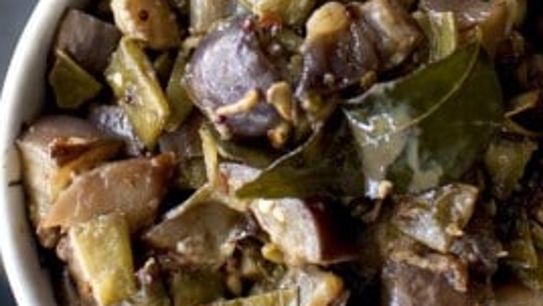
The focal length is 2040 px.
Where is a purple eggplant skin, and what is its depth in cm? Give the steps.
Position in the image: (234, 80)
Endpoints: (223, 21), (248, 136)
Size in the image = sqrt((248 - 223)**2 + (136 - 21)**2) = 118 px
Actual size ~ 1.9 cm
Depth = focal length * actual size / size in the image = 2040 * 1.9 / 118 = 32.8 cm
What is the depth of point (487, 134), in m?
0.325
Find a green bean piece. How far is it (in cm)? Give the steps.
Position in the image: (138, 92)
Endpoints: (120, 41), (154, 142)
Size in the image = sqrt((154 - 120)**2 + (142 - 41)**2) = 107 px
Actual size ~ 1.7 cm
Depth = focal length * actual size / size in the image = 2040 * 1.7 / 107 = 32.4 cm
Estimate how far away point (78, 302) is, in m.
0.340
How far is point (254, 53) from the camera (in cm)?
31.9
